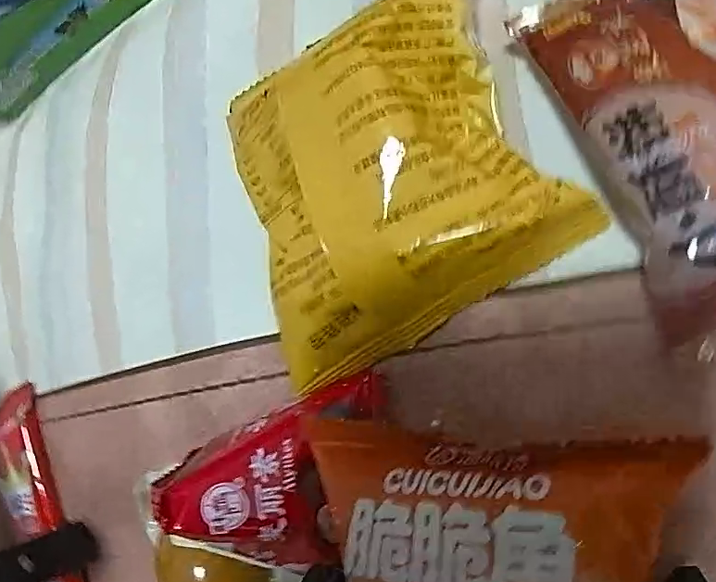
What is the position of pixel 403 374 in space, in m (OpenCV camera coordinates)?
(0.010, 0.018, 0.122)

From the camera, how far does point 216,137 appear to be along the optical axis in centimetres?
15.4

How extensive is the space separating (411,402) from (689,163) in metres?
0.075

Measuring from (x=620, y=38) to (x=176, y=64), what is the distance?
0.416 feet

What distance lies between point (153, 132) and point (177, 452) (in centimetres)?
9.6

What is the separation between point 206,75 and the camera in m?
0.158

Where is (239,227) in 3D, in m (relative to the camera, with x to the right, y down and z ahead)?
(-0.031, -0.017, 0.148)

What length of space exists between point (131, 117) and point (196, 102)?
0.094ft

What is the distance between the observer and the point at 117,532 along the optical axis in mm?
173

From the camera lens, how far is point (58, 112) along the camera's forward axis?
19.6 cm

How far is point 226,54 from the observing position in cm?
15.6

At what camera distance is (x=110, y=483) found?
0.576ft

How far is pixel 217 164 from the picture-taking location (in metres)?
0.153

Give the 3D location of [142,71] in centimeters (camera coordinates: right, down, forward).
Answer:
(-7.4, -7.4, 17.1)

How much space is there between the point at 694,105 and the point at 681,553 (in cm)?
8.8

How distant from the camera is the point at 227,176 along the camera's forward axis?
5.93 inches

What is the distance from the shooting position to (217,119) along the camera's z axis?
0.155 metres
